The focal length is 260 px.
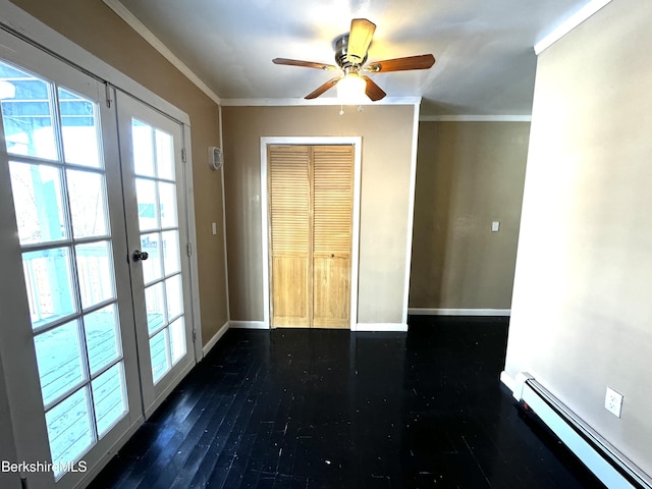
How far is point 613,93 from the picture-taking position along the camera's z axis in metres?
1.30

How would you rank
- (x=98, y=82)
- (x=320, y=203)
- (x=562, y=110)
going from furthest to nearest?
(x=320, y=203)
(x=562, y=110)
(x=98, y=82)

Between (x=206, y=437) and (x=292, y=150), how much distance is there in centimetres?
243

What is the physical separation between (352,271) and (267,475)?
1.82 metres

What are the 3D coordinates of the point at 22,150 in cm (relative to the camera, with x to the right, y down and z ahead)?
(-114, -36, 100)

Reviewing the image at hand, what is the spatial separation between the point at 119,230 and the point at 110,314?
448mm

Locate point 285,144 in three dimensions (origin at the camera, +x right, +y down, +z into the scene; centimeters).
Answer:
(-41, -103, 271)

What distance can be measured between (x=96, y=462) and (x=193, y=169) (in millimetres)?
1885

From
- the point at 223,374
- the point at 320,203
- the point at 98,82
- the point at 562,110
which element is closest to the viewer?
the point at 98,82

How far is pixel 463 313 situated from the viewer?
132 inches

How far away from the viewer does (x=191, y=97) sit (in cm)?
212

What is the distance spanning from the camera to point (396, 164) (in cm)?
268

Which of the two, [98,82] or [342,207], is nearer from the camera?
[98,82]

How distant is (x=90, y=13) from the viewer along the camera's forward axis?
4.05 feet

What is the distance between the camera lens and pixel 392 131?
2.64 meters

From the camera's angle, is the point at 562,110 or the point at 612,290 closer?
the point at 612,290

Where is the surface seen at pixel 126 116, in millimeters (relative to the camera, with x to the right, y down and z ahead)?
(-1100, -706, 1458)

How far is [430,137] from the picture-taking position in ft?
10.1

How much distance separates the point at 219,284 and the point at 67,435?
5.22ft

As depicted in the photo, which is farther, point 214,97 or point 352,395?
point 214,97

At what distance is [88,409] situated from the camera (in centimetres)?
128

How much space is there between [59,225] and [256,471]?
4.90 feet

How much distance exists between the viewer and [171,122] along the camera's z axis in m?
1.86
